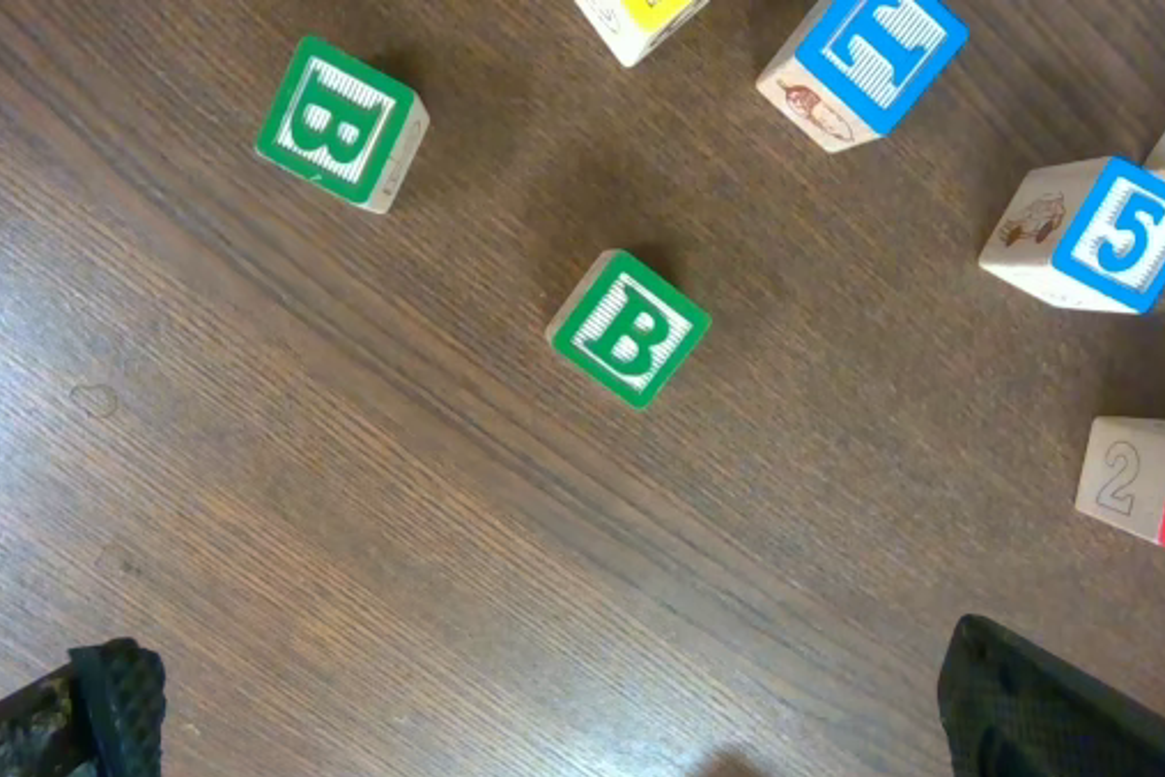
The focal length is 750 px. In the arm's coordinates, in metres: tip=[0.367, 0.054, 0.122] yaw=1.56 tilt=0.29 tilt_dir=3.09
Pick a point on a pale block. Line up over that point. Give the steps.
Pale block: pixel (1097, 228)
Going straight down, the gripper lands at: (521, 453)
Gap right in the image ≈ 0.142 m
Gap up in the image ≈ 0.066 m
Image right, in the arm's axes = (cos(yaw), sin(yaw)) = (cos(1.56), sin(1.56)) = (0.011, 1.000)
Image up, in the arm's axes = (-sin(yaw), cos(yaw)) = (-1.000, 0.011)
Move = gap right * image right + gap up * image up = 0.142 * (0.011, 1.000) + 0.066 * (-1.000, 0.011) = (-0.064, 0.143) m
Target = tip + move = (0.367, 0.054) + (-0.064, 0.143) = (0.303, 0.197) m
Length of the move = sqrt((-0.064)^2 + 0.143^2) = 0.157 m
Lined up before moving (within 0.02 m)? 0.157 >= 0.02, so no
